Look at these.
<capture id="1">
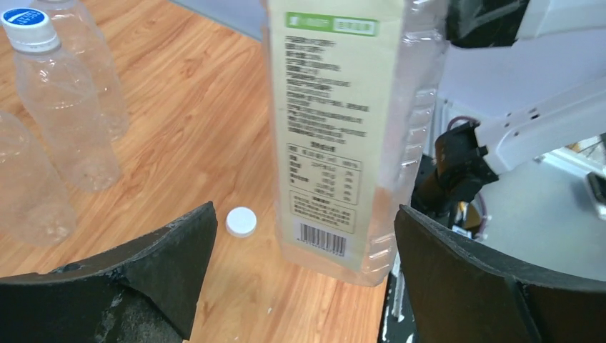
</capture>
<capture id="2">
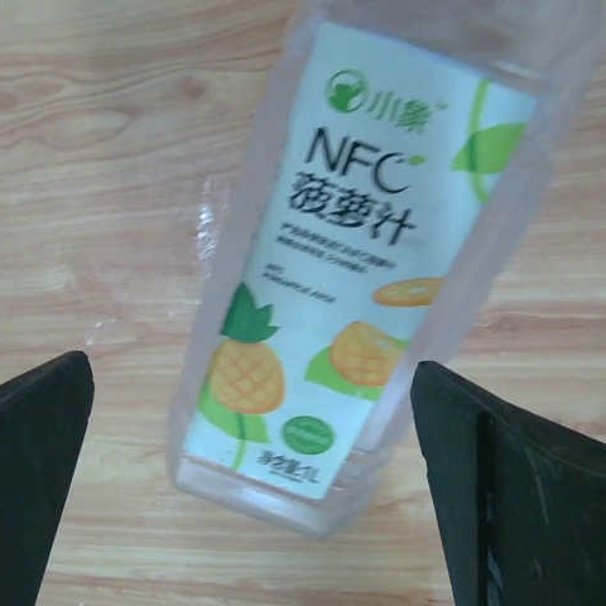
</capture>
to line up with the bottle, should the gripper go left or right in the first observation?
Left
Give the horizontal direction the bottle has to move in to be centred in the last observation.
Left
